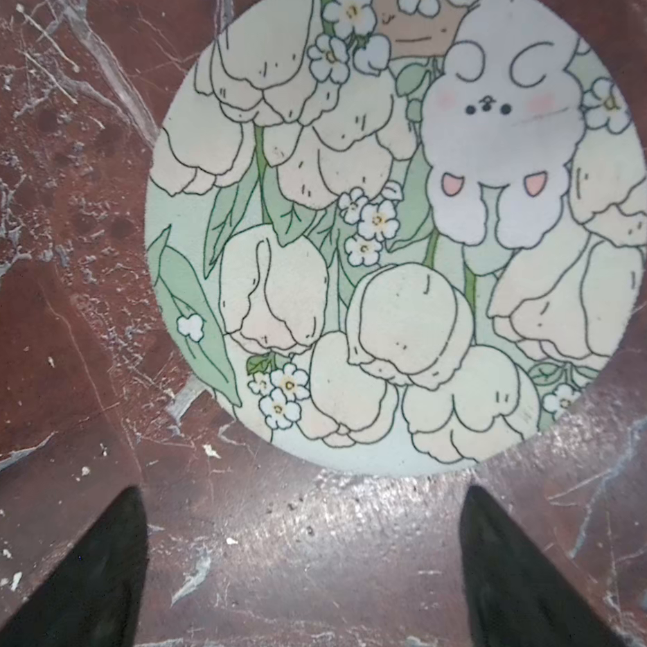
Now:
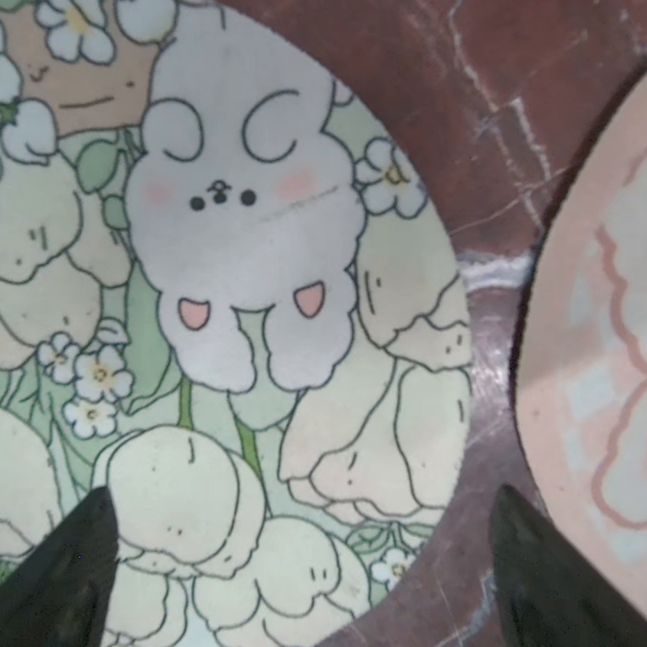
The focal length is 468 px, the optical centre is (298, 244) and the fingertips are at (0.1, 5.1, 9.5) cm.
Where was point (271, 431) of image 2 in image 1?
[488, 277]
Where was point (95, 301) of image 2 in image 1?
[386, 168]
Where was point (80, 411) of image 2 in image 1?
[356, 245]
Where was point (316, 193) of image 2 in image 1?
[553, 110]
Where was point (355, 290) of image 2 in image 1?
[568, 180]
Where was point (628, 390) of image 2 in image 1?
out of view
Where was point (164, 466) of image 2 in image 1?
[405, 294]
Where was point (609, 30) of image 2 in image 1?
out of view
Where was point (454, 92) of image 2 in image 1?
out of view
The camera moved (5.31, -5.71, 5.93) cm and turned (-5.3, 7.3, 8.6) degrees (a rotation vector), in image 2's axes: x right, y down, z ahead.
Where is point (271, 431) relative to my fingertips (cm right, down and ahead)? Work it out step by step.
In image 1: (488, 277)
Lens distortion: small
With the camera's turn undone = (488, 277) rotated by (5.3, -7.3, -8.6) degrees = (421, 210)
Parallax in y = 210 − 431 = -221 px
Pixels from centre = 210 − 244 = -34 px
Depth = (focal length × move down − pixels from centre × move ahead) ÷ parallax = (468 × (-5.71) − (-34) × 5.93) ÷ (-221) = (-2672.28 − (-201.62)) ÷ (-221) = -2470.66 ÷ (-221) = 11.2 cm
Right of the camera ≈ -0.7 cm
Down from the camera ≈ 4.2 cm
Offset = (right, down, depth) − fingertips = (-0.7, 4.2, 11.2) − (0.1, 5.1, 9.5) = (-0.8, -0.9, 1.7) cm
If I closed now, would that point be between the fingertips? no
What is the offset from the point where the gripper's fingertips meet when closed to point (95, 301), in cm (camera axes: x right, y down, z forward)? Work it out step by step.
In image 1: (386, 168)
Lens distortion: small
With the camera's turn undone = (386, 168) rotated by (5.3, -7.3, -8.6) degrees = (311, 116)
Parallax in x = 311 − 95 = 216 px
Pixels from centre = 311 − 298 = 13 px
Depth = (focal length × move right − pixels from centre × move ahead) ÷ parallax = (468 × 5.31 − 13 × 5.93) ÷ 216 = (2485.08 − 77.09) ÷ 216 = 2407.99 ÷ 216 = 11.1 cm
Right of the camera = (x − centre x) × depth ÷ focal length = (95 − 298) × 11.1 ÷ 468 = -4.8 cm
Down from the camera = (y − centre y) × depth ÷ focal length = (301 − 244) × 11.1 ÷ 468 = 1.4 cm
Offset = (right, down, depth) − fingertips = (-4.8, 1.4, 11.1) − (0.1, 5.1, 9.5) = (-4.9, -3.7, 1.6) cm
If I closed now, would that point be between the fingertips? no
